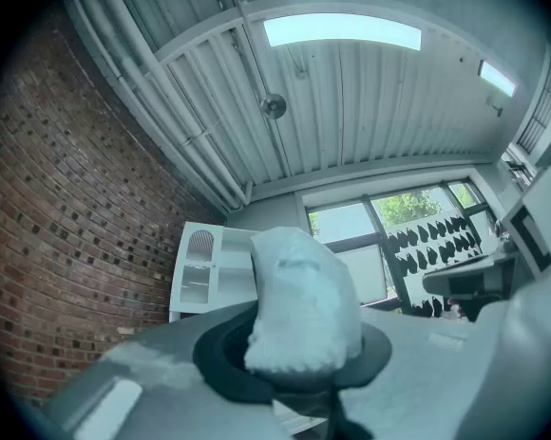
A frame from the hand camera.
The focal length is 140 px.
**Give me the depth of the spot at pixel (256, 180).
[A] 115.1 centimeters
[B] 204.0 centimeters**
B

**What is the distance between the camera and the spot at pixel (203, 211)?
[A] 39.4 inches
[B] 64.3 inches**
B

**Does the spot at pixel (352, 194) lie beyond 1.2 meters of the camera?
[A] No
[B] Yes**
B

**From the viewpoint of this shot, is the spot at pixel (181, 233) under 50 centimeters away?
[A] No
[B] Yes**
A

